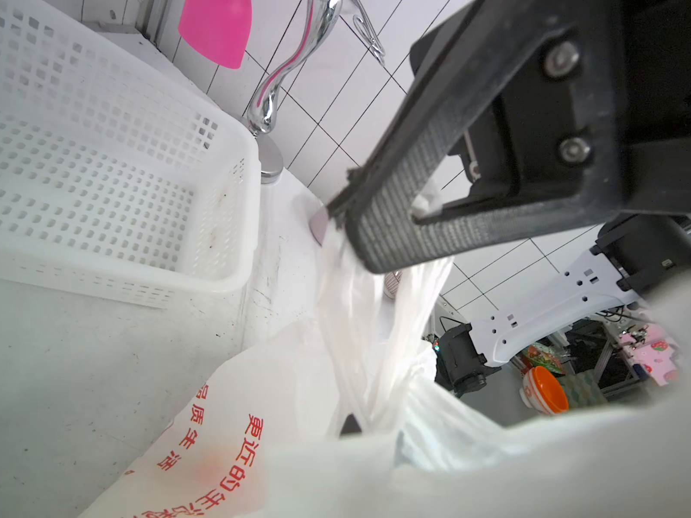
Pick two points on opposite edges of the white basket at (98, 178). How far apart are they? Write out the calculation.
Actual size ~ 25.7 cm
Opposite edges: (96, 34), (96, 295)
Size in the image = 295 - 34 = 261 px
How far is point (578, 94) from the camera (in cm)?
7.0
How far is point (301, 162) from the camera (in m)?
0.660
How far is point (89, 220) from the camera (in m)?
0.299
